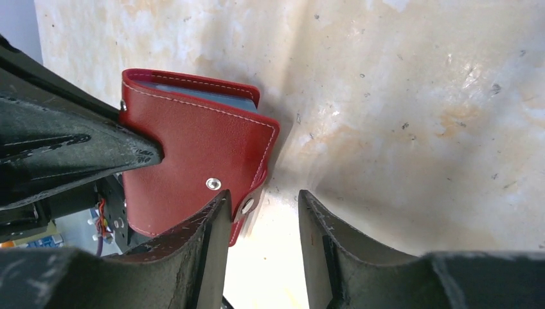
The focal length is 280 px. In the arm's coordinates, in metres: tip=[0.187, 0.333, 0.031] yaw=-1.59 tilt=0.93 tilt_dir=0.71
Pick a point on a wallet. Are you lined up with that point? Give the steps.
Wallet: at (193, 112)
Spot straight below the gripper: (288, 185)
Gap right in the picture ≈ -0.028 m
Gap up in the picture ≈ 0.043 m
Picture right, in the arm's axes = (cos(yaw), sin(yaw)) = (cos(-1.59), sin(-1.59)) = (-0.019, -1.000)
Picture up, in the arm's axes = (-sin(yaw), cos(yaw)) = (1.000, -0.019)
Move = gap right × picture right + gap up × picture up = -0.028 × (-0.019, -1.000) + 0.043 × (1.000, -0.019) = (0.044, 0.027) m
New position = tip + move = (0.187, 0.333) + (0.044, 0.027) = (0.231, 0.360) m
Distance to move = √(0.044² + 0.027²) = 0.052 m
Lined up (within 0.02 m)? 0.052 ≥ 0.02, so no
